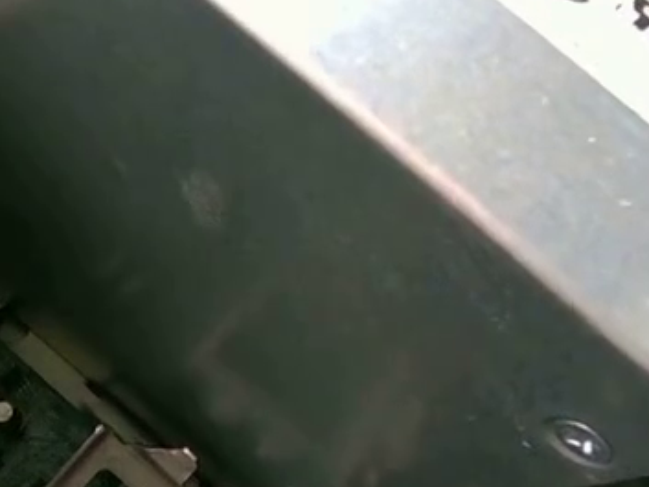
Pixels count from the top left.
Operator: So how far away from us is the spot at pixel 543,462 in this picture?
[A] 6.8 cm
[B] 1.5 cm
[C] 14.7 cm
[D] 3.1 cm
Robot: A
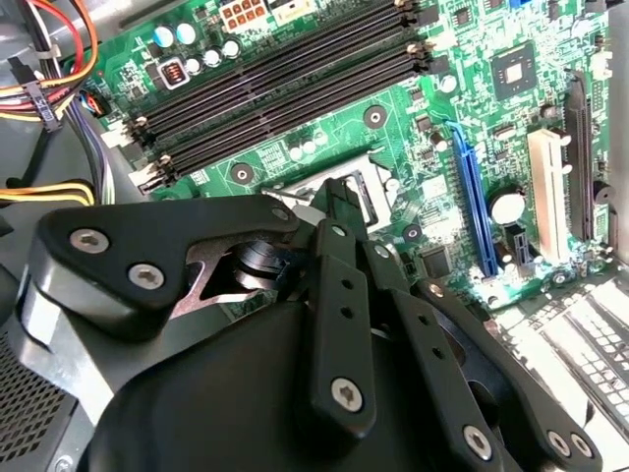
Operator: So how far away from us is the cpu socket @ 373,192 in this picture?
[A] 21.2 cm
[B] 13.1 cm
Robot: A
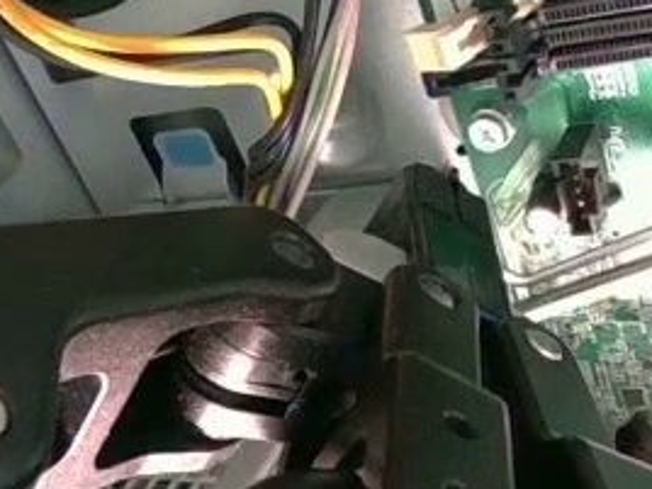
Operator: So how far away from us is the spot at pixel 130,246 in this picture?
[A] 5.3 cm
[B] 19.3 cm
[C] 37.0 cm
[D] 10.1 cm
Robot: D
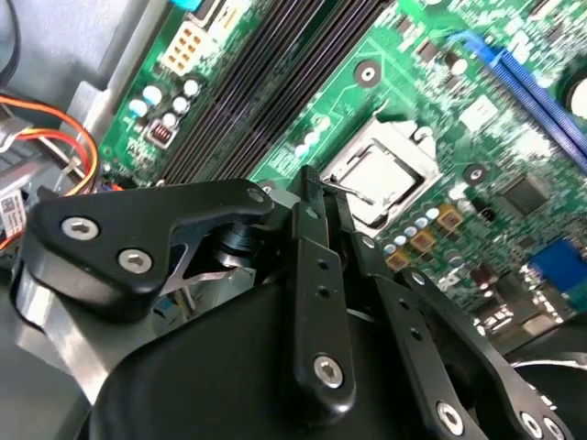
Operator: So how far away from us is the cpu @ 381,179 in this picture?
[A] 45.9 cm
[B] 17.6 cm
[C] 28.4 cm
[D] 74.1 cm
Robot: B
